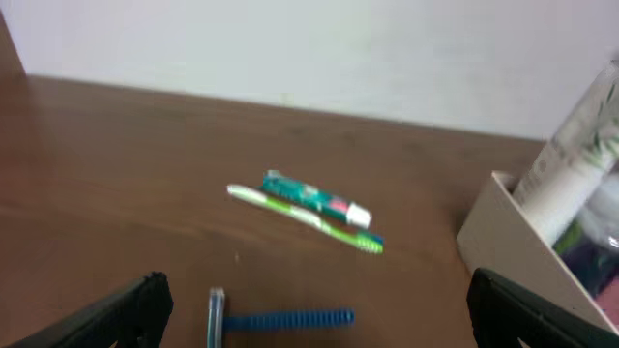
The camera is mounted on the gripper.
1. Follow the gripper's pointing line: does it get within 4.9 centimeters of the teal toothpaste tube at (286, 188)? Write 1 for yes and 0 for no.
0
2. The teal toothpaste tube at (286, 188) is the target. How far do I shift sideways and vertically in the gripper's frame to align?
3.0 centimeters to the left / 10.7 centimeters down
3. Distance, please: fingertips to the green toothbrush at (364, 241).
about 24.1 centimeters
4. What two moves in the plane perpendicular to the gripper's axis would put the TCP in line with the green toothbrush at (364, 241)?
5.4 centimeters to the right / 13.4 centimeters down
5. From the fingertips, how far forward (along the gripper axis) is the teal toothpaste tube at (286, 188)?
about 26.0 centimeters
